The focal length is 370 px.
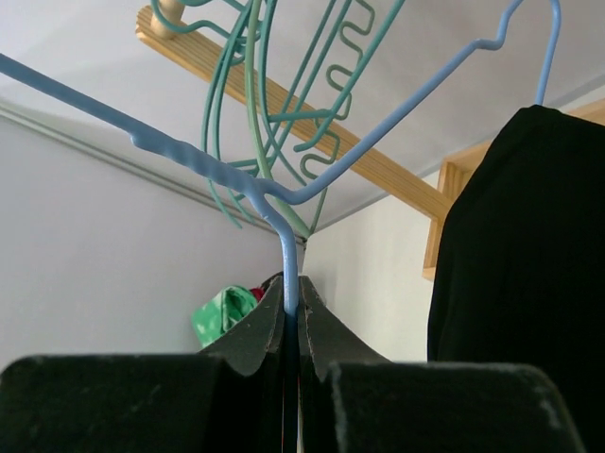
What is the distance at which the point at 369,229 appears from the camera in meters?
0.899

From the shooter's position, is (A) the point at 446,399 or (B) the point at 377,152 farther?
(B) the point at 377,152

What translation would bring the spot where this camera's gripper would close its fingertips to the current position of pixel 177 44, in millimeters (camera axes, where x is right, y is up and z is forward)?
(-143, 237, 281)

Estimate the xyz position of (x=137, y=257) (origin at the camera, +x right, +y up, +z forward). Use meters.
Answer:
(-0.419, -0.070, 0.938)

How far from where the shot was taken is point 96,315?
0.851 metres

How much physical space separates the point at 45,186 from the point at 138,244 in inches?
9.81

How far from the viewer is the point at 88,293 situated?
0.856 m

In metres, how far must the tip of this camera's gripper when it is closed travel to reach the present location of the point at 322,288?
0.838

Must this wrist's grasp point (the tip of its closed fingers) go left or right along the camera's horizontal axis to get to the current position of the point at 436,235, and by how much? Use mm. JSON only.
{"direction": "right", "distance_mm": 235}

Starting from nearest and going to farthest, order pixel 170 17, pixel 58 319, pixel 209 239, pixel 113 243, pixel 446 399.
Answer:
1. pixel 446 399
2. pixel 170 17
3. pixel 58 319
4. pixel 113 243
5. pixel 209 239

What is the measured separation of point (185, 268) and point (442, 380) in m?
1.024

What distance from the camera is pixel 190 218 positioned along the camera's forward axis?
1.048m

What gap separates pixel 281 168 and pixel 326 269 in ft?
0.962

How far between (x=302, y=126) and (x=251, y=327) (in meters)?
0.443

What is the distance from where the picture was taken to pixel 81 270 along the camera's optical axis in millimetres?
862

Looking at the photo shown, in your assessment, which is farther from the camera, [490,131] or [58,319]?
[58,319]

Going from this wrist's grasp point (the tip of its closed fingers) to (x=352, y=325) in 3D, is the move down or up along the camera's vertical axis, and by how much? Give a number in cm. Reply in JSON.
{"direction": "down", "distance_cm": 19.0}

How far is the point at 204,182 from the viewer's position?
1.024m

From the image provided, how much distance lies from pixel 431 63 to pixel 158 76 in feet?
1.656

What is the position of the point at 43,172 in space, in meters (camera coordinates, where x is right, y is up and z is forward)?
(-0.620, 0.138, 0.879)

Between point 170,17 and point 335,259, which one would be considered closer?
point 170,17

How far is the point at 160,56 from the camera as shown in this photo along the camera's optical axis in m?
0.670

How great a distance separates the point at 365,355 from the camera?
0.075 meters

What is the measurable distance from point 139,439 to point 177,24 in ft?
1.484

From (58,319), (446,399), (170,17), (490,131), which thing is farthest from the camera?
(58,319)

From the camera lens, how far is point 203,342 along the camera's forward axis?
0.898 m

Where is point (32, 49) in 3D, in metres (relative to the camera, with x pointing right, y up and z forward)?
(-0.516, 0.345, 0.701)
